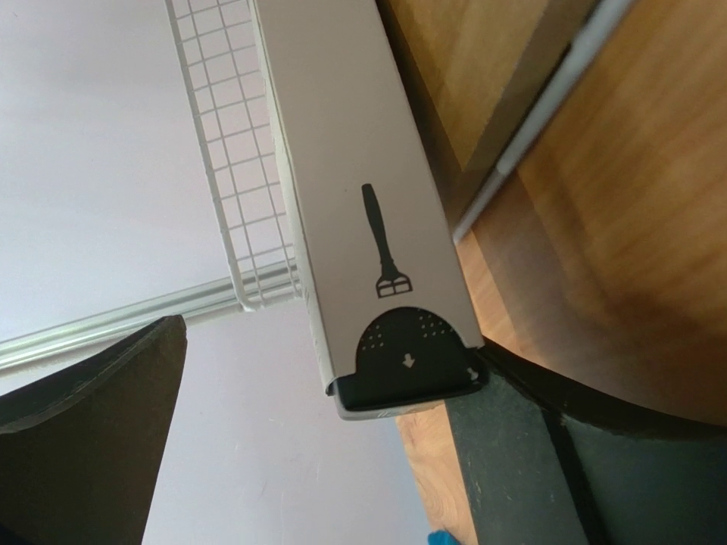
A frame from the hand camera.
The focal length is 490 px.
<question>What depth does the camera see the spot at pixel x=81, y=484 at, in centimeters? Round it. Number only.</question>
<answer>8</answer>
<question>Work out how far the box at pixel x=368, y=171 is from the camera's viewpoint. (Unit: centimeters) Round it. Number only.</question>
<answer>12</answer>
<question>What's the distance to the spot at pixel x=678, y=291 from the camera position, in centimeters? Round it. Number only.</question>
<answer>8</answer>
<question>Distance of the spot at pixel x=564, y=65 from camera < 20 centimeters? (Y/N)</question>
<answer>Y</answer>
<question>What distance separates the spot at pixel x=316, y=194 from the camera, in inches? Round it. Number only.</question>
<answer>5</answer>
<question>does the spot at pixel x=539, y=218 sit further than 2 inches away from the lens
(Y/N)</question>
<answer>Y</answer>
